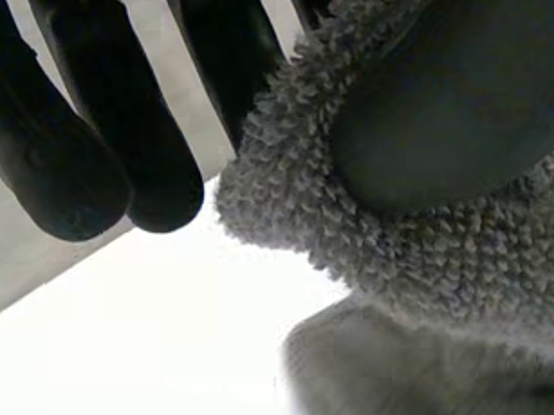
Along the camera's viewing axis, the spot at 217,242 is 52.3 cm out.
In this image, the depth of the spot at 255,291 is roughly 42.6 cm.
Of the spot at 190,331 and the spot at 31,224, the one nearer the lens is the spot at 190,331.
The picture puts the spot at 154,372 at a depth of 39.7 cm.
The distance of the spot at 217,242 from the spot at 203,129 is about 17.5 cm.
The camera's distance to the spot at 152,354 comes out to 41.8 cm.
